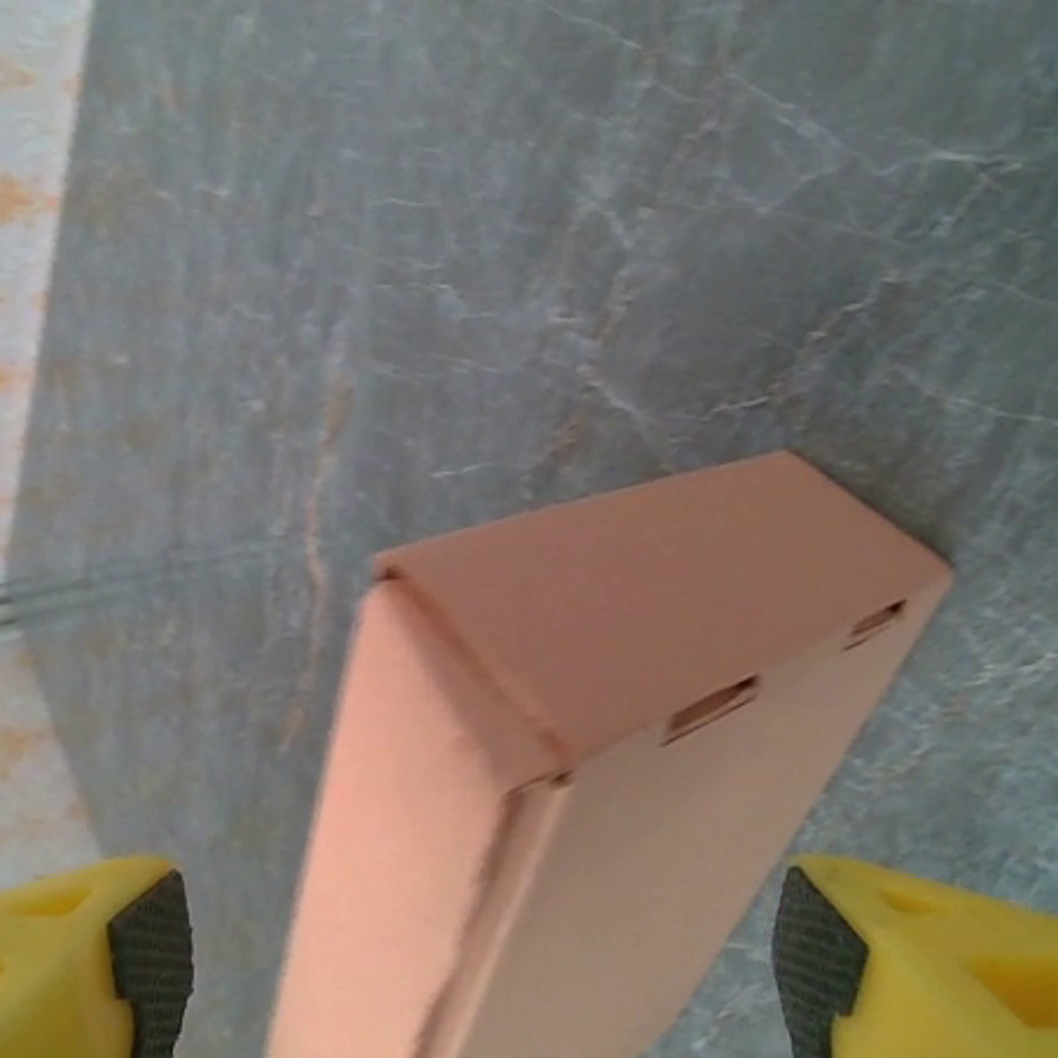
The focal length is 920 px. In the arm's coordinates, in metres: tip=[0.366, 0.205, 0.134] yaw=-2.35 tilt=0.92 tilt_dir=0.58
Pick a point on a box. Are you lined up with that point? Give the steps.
Box: pixel (603, 701)
Where the gripper would land if it went straight down: (988, 640)
Offset right in the image ~ -0.009 m
Offset up in the image ~ 0.011 m (measured parallel to the ground, though from here the point appears below the landing spot)
Image right, in the arm's axes = (cos(yaw), sin(yaw)) = (cos(-2.35), sin(-2.35)) = (-0.703, -0.711)
Image up, in the arm's axes = (-sin(yaw), cos(yaw)) = (0.711, -0.703)
Move = offset right * image right + offset up * image up = -0.009 * (-0.703, -0.711) + 0.011 * (0.711, -0.703) = (0.014, -0.001) m
Target = tip + move = (0.366, 0.205) + (0.014, -0.001) = (0.380, 0.204) m
Distance to move = sqrt(0.014**2 + (-0.001)**2) = 0.014 m
Lined up (within 0.02 m)? 0.014 < 0.02, so yes
